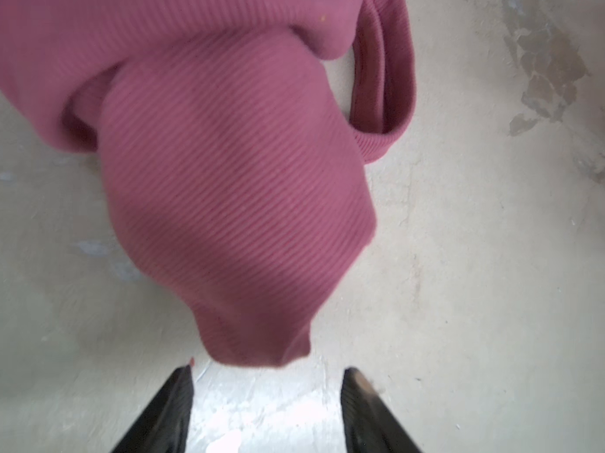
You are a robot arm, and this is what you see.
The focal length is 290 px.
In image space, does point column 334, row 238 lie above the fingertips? yes
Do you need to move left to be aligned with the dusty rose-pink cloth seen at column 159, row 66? yes
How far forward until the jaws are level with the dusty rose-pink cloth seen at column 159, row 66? approximately 1.4 centimeters
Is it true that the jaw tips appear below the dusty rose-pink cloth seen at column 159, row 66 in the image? yes
